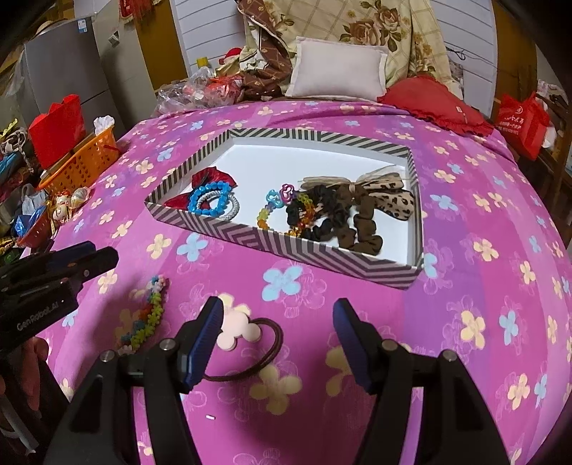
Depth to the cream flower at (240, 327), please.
16.5 cm
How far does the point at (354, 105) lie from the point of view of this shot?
44.2 cm
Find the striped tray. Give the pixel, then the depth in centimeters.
(286, 247), 19.1 cm
